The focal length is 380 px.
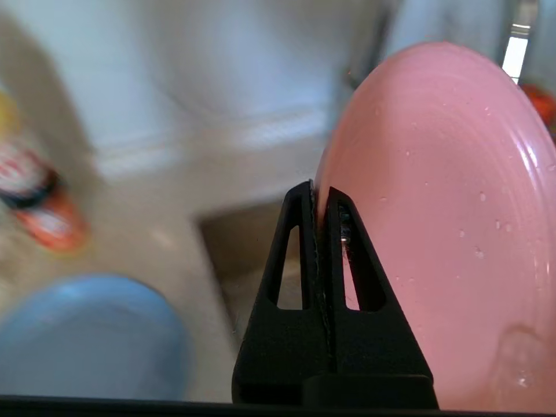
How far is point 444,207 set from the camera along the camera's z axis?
205 mm

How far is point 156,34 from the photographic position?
0.414m

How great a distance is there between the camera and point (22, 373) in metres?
0.363

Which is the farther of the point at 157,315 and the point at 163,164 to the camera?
the point at 163,164

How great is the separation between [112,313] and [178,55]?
299 millimetres

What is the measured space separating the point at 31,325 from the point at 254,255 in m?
0.245

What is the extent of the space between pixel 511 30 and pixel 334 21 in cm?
32.0

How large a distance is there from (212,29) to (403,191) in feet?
1.121

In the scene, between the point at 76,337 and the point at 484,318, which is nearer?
the point at 484,318

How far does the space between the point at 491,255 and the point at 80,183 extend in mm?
477

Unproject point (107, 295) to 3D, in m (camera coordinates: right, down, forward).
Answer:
(-0.184, 0.093, 0.408)

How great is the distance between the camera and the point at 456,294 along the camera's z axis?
205 mm

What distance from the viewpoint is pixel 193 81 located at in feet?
1.551

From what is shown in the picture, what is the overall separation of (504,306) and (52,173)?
0.393 m

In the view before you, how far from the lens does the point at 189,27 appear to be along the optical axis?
42.3cm

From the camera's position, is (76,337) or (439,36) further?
(439,36)

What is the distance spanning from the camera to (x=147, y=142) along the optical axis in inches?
20.00

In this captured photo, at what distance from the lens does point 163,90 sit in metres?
0.466

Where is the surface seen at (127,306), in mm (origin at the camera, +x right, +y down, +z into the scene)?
(-162, 105, 406)

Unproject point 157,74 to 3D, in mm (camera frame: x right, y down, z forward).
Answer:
(-143, -159, 449)

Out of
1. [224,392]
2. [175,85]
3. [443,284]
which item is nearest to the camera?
[443,284]

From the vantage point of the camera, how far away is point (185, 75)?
46.2cm

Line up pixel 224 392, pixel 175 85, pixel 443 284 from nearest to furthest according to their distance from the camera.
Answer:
pixel 443 284, pixel 224 392, pixel 175 85
